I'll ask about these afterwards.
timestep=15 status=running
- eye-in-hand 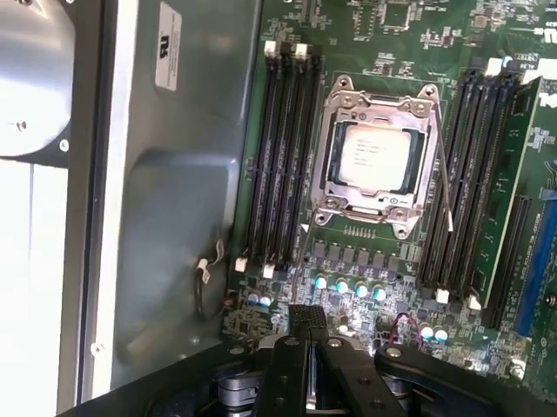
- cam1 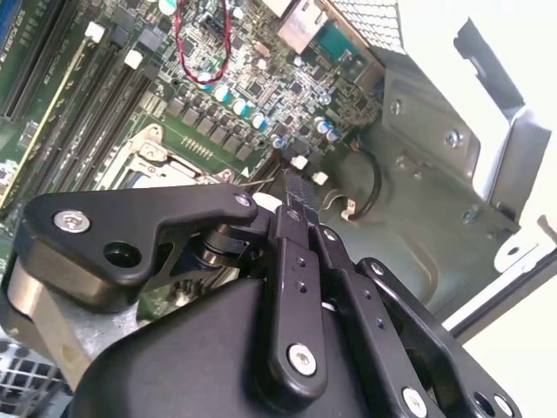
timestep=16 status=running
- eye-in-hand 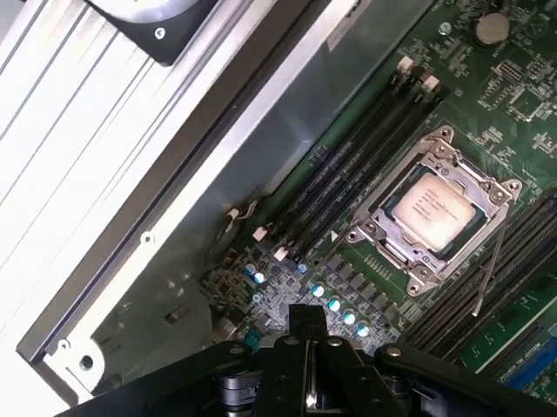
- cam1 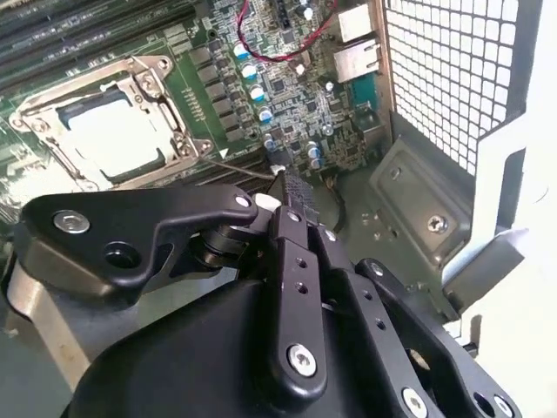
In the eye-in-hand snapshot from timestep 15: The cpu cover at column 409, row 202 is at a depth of 23 cm.
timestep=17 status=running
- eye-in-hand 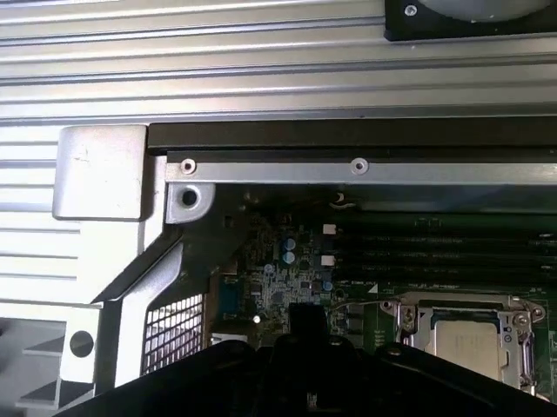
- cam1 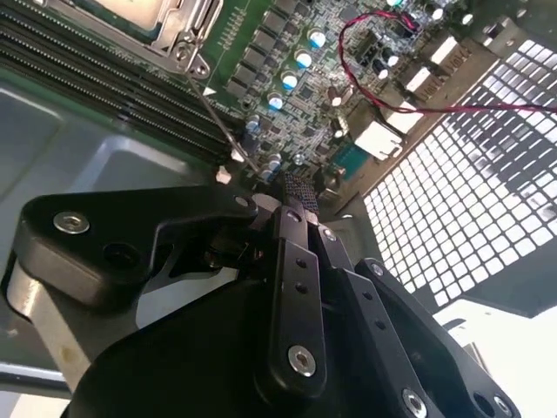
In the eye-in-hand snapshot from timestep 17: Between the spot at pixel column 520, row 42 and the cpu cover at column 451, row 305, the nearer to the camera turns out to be the cpu cover at column 451, row 305.
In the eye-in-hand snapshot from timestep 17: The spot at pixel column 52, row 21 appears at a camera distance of 32 cm.
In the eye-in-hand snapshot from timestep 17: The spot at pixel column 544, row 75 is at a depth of 26 cm.
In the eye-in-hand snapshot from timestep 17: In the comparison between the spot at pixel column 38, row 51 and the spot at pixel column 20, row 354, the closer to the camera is the spot at pixel column 20, row 354.
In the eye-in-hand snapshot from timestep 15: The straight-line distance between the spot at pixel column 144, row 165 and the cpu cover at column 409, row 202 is 17 cm.
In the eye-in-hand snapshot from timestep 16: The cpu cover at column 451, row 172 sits 22 cm from the camera.
